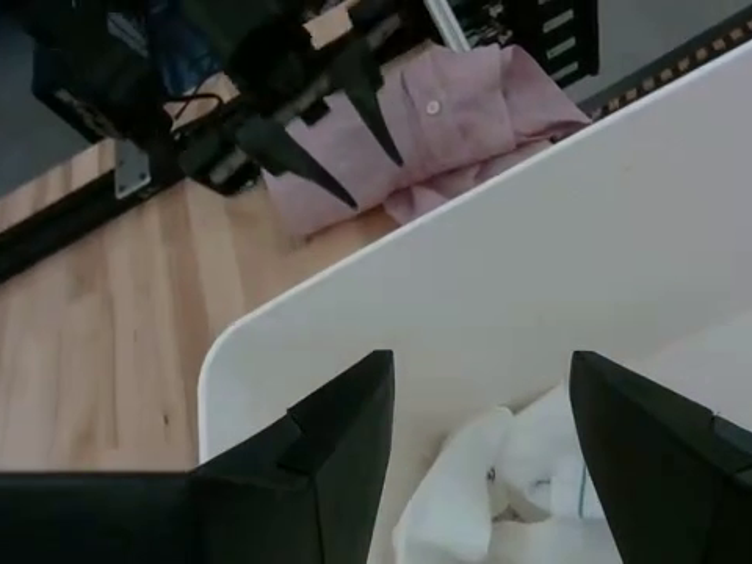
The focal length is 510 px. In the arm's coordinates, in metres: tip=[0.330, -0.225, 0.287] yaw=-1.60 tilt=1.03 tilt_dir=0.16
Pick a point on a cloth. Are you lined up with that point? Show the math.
Cloth: pixel (475, 107)
Where the gripper would land if lowered straight down: (577, 549)
Gap right in the image ≈ -0.031 m
Gap up in the image ≈ 0.358 m
Image right, in the arm's axes = (cos(yaw), sin(yaw)) = (cos(-1.60), sin(-1.60)) = (-0.029, -1.000)
Image up, in the arm's axes = (-sin(yaw), cos(yaw)) = (1.000, -0.029)
Move = gap right · image right + gap up · image up = -0.031 · (-0.029, -1.000) + 0.358 · (1.000, -0.029) = (0.359, 0.021) m
Goal = tip + move = (0.330, -0.225) + (0.359, 0.021) = (0.689, -0.204) m
Length of the move = √(0.359² + 0.021²) = 0.360 m
Lined up (within 0.02 m)? 0.360 ≥ 0.02, so no
